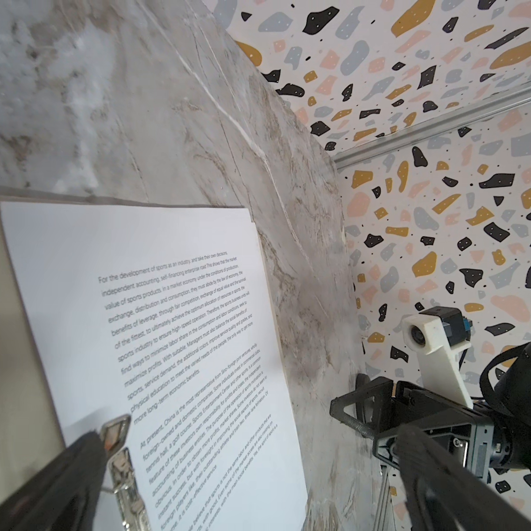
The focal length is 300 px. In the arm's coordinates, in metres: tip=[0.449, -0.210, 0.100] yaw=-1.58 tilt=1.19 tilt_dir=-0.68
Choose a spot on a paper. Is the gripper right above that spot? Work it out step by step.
Paper: pixel (142, 282)
Spot straight below the gripper: (86, 435)
Error right in the picture ≈ 0.020 m
Error up in the picture ≈ 0.075 m
Picture right, in the arm's axes = (cos(yaw), sin(yaw)) = (cos(-1.58), sin(-1.58)) = (-0.009, -1.000)
Picture up, in the arm's axes = (-sin(yaw), cos(yaw)) = (1.000, -0.009)
Move = error right · picture right + error up · picture up = 0.020 · (-0.009, -1.000) + 0.075 · (1.000, -0.009) = (0.075, -0.021) m
Target = tip + move = (0.449, -0.210) + (0.075, -0.021) = (0.524, -0.231) m
Length of the move = √(0.075² + (-0.021)²) = 0.078 m
Lined up (within 0.02 m)? 0.078 ≥ 0.02, so no
